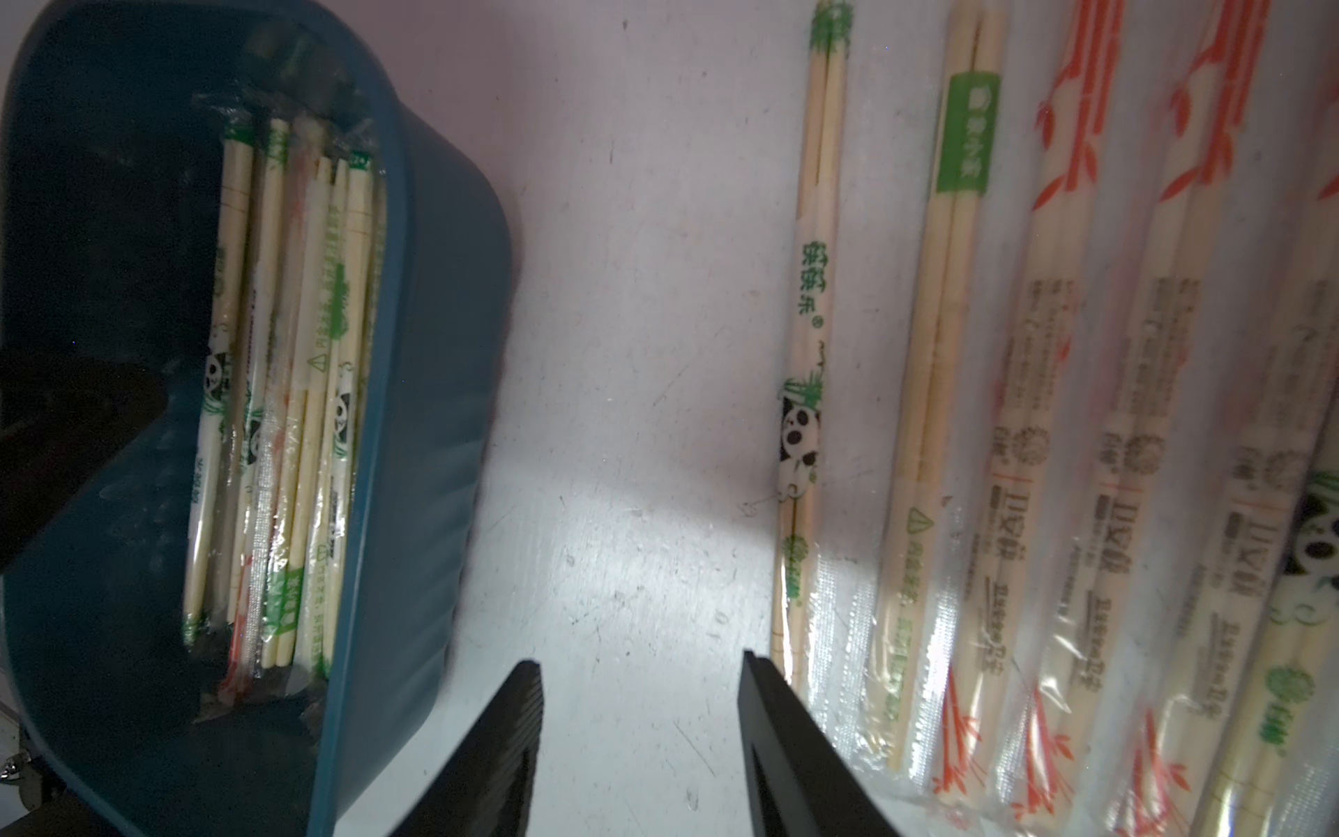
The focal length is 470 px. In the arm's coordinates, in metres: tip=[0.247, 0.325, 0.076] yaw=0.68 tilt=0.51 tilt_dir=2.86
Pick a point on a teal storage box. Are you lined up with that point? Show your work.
Teal storage box: pixel (109, 152)
Spot straight below the gripper: (712, 573)
Error right in the image ≈ -0.221 m
Error up in the image ≈ 0.137 m
Image right, in the arm's axes = (cos(yaw), sin(yaw)) = (cos(0.68), sin(0.68)) = (0.778, 0.629)
Image up, in the arm's axes = (-sin(yaw), cos(yaw)) = (-0.629, 0.778)
Move = error right × image right + error up × image up = -0.221 × (0.778, 0.629) + 0.137 × (-0.629, 0.778) = (-0.258, -0.032) m
Goal = tip + move = (0.247, 0.325) + (-0.258, -0.032) = (-0.011, 0.293) m
Length of the move = √((-0.258)² + (-0.032)²) = 0.260 m
Lined up (within 0.02 m)? 0.260 ≥ 0.02, so no
